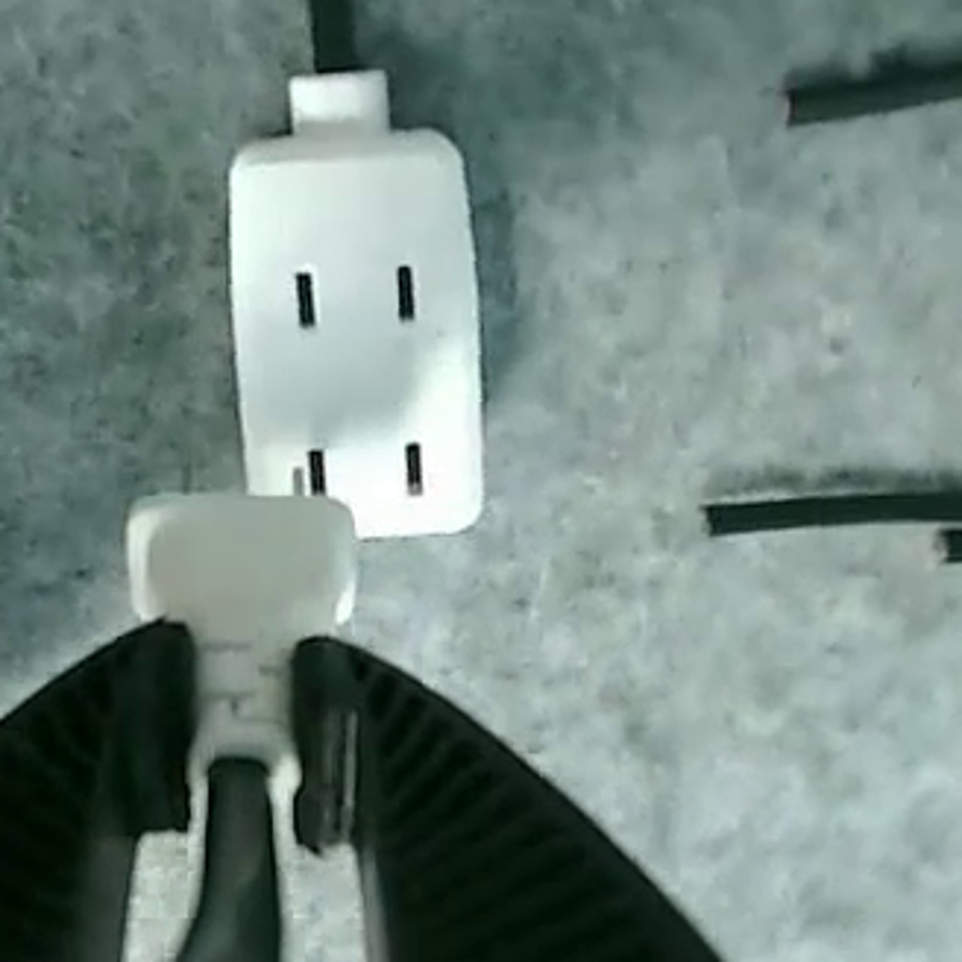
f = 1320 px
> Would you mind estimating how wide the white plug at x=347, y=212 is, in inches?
~1.2 inches
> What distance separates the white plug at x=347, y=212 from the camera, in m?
~0.160 metres
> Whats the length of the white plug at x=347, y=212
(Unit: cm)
~5.9 centimetres
